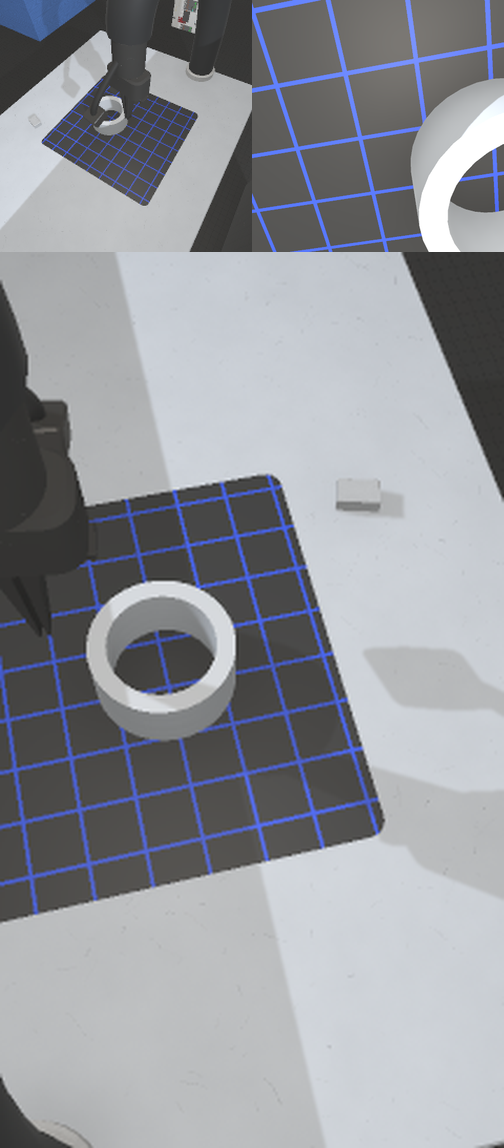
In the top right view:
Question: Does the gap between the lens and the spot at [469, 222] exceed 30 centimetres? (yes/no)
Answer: no

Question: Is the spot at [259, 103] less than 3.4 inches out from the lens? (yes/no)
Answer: no

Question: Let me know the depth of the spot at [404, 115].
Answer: 16.0 centimetres

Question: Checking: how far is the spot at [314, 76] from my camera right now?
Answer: 15.3 centimetres

